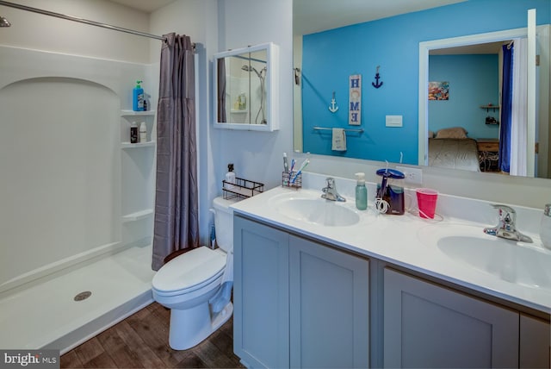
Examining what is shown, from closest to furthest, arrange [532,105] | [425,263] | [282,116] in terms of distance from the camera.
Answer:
[425,263]
[532,105]
[282,116]

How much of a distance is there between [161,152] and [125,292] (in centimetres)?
105

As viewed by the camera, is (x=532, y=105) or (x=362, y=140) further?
(x=362, y=140)

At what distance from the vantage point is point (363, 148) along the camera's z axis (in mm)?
1554

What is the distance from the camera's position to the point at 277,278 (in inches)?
51.7

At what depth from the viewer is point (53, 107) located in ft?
7.20

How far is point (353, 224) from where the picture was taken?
4.51 ft

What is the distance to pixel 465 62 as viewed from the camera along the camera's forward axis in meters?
1.22

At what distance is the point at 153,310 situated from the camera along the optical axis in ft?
6.81

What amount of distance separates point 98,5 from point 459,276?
9.64ft

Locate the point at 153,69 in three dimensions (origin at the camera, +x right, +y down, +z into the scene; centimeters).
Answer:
(-109, -103, 261)

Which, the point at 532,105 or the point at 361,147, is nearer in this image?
the point at 532,105

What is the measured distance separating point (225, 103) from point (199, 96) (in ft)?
0.90

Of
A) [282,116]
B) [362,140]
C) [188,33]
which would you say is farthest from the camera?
[188,33]

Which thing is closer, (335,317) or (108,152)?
(335,317)

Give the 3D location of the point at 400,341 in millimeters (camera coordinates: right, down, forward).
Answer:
(420, 526, 974)

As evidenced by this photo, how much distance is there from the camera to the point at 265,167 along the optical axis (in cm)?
202

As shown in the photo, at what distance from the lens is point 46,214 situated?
88.5 inches

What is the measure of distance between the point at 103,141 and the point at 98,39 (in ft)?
2.69

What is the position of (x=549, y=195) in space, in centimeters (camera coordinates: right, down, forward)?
(105, 4, 111)

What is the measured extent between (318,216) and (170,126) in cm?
122

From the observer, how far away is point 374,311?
104cm

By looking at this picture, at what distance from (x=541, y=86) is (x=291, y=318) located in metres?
1.34
